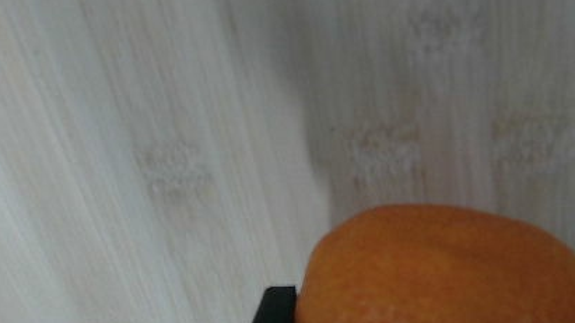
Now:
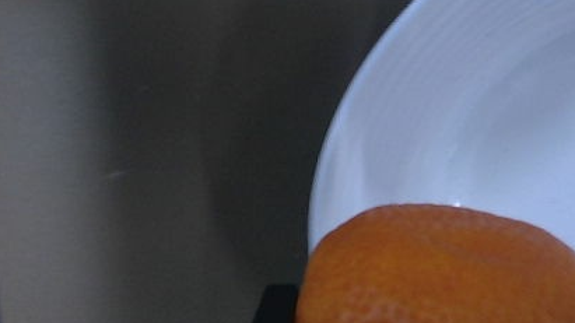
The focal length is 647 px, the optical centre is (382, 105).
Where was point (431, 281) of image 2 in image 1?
moved
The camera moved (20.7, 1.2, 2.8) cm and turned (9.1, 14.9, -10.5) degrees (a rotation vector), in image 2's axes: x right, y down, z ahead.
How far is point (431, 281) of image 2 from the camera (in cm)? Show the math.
Same point in image 1: it moved, so can't triangulate
Depth ≈ 12.0 cm
